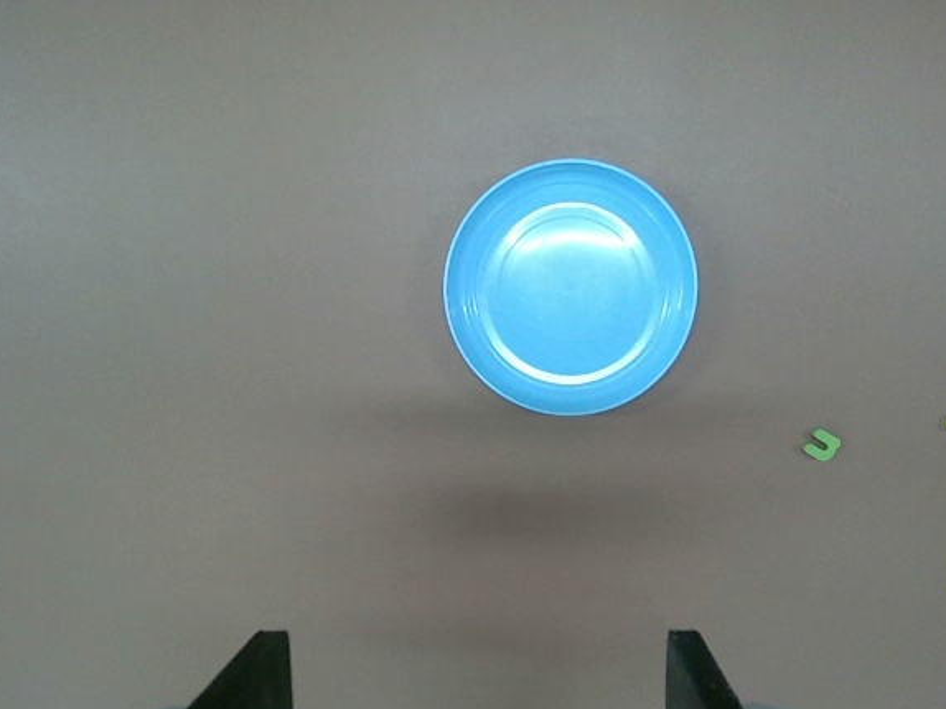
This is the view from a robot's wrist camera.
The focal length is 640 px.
Wider than 40 cm? I mean the round mid-blue plate.
nope
Estimate depth: the round mid-blue plate. In centimetres, please.
51.3
